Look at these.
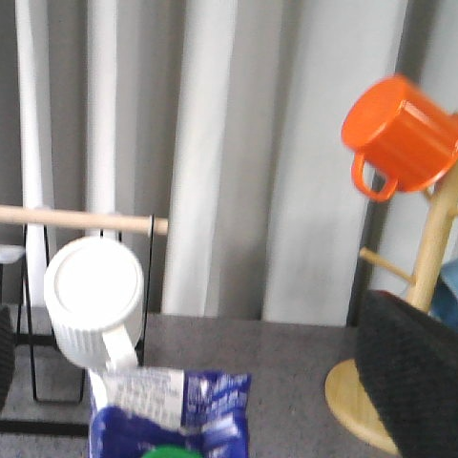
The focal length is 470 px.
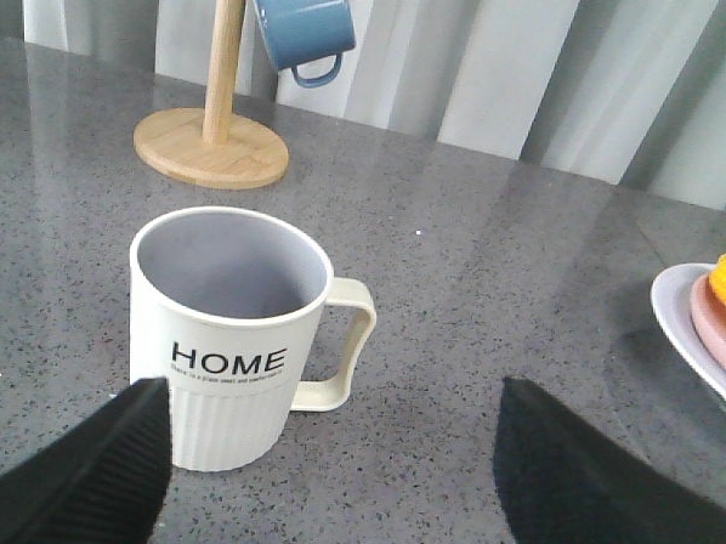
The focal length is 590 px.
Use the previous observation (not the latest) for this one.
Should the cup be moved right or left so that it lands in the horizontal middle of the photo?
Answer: Left
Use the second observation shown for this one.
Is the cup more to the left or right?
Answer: Left
